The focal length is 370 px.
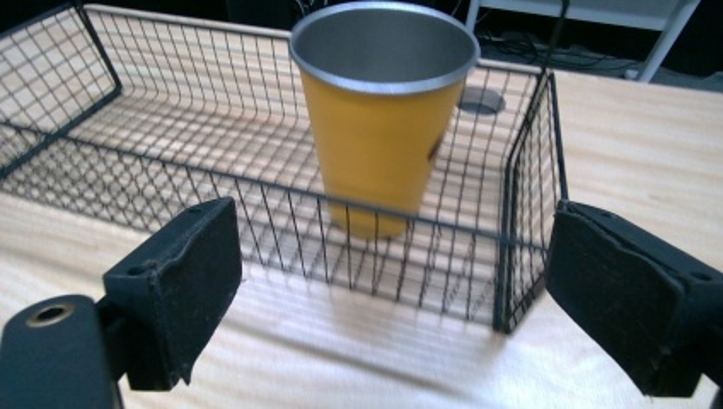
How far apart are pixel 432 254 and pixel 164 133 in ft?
0.79

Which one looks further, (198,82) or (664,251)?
(198,82)

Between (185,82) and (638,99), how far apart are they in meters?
0.44

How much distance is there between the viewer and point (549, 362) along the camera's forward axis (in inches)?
7.23

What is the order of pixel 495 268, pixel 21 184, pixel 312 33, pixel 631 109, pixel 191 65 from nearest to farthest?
pixel 312 33 < pixel 495 268 < pixel 21 184 < pixel 631 109 < pixel 191 65

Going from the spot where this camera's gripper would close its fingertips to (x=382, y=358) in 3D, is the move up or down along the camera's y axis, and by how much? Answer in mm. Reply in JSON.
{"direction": "down", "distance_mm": 71}

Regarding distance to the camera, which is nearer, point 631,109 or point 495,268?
point 495,268

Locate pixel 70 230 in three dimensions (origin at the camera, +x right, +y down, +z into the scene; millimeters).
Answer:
(-189, 17, 240)

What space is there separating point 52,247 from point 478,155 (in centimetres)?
29.8

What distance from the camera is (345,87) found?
0.466 ft

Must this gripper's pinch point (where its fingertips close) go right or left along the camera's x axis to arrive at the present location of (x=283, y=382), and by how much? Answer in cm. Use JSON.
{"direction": "left", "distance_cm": 4.6}

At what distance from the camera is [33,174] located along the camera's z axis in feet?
0.90

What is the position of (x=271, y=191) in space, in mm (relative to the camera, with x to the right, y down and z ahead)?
(-63, -9, 262)

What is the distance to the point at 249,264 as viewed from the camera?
0.22 metres

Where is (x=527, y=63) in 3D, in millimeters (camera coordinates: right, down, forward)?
(766, -645, 1692)

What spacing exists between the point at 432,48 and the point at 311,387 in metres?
0.18

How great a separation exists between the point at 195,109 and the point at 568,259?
0.33 m

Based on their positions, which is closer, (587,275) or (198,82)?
(587,275)

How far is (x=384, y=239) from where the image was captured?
0.766 ft

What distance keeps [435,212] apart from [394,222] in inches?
1.59

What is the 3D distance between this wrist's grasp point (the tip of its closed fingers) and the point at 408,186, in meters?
0.09

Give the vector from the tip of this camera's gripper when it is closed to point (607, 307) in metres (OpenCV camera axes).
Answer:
(0.039, 0.013, -0.041)

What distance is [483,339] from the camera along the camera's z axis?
0.19m

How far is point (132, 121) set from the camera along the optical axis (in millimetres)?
320

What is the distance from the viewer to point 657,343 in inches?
2.40

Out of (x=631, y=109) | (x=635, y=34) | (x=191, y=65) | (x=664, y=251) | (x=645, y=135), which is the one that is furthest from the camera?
(x=635, y=34)

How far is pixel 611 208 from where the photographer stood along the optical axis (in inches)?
9.96
